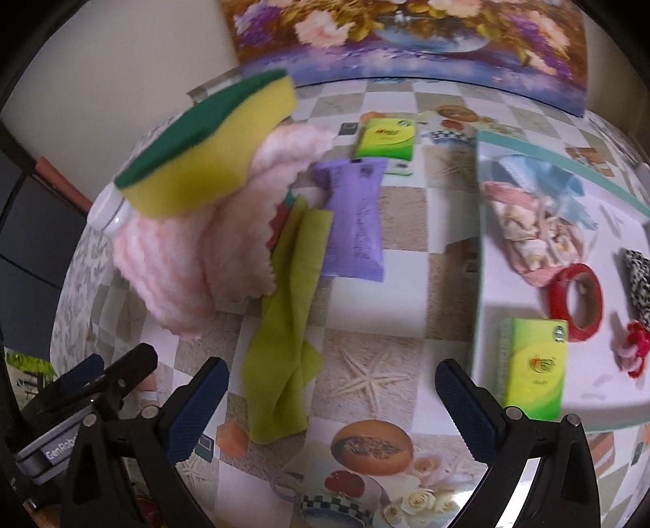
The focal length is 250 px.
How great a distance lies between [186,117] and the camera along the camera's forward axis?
0.312 feet

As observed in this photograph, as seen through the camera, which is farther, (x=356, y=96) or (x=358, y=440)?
(x=356, y=96)

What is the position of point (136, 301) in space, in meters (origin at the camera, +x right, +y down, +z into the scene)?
(-0.228, 0.019, 0.230)

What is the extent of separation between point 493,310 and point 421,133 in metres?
0.190

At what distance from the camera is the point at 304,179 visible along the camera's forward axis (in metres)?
0.223

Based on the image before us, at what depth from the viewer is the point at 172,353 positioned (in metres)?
0.193

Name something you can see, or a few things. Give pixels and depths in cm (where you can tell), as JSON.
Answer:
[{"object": "fluffy pink cloth", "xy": [202, 243], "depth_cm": 10.9}, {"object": "teal tray", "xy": [479, 227]}, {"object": "lime-green cloth", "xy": [288, 308], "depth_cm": 15.7}, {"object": "purple soft pack", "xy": [355, 219], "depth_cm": 16.4}, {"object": "flower painting", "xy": [406, 36]}, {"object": "green box", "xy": [532, 361], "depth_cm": 10.3}]

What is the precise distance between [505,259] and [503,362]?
7.7cm

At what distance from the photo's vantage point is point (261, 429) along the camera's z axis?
14.2 cm

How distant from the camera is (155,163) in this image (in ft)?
0.219

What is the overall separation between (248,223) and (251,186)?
2.1 centimetres

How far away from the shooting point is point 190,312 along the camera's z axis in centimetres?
13.8

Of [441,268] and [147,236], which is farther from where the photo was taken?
[441,268]

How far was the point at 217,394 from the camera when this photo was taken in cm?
9.1

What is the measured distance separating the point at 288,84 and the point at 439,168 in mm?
150

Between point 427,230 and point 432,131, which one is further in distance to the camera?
point 432,131

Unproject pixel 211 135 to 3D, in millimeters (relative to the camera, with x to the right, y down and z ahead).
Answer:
(-39, -49, 65)

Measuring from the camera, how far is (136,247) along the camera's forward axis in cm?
10.3
